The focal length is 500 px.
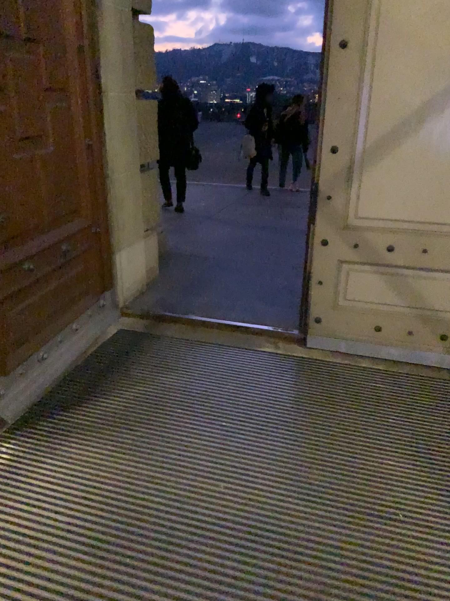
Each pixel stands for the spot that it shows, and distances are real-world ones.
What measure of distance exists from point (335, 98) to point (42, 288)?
187cm

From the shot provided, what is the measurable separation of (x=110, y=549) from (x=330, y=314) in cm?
192

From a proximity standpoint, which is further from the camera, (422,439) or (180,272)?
(180,272)

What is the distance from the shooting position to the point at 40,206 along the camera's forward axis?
255cm

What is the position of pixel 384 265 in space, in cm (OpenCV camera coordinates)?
(94, -17, 294)

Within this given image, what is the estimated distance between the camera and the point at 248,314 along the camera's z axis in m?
3.58

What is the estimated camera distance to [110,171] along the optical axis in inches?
130

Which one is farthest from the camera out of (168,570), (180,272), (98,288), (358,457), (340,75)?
(180,272)

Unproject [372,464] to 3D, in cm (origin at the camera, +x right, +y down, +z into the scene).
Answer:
(65, 75, 219)

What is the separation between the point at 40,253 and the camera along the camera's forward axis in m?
2.58

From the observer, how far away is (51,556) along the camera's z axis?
1.75 metres

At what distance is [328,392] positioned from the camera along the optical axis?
274cm

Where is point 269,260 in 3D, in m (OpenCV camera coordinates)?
(0.43, -0.32, 4.77)

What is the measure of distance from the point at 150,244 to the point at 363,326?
73.7 inches

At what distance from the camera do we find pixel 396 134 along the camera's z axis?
105 inches

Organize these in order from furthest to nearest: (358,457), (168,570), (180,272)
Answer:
(180,272) > (358,457) > (168,570)

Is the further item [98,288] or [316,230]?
[98,288]

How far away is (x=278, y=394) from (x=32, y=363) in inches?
51.6

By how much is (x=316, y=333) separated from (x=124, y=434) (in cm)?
143

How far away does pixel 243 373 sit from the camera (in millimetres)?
2908

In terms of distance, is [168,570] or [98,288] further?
[98,288]

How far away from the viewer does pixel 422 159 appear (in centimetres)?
267

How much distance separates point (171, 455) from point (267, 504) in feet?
1.64
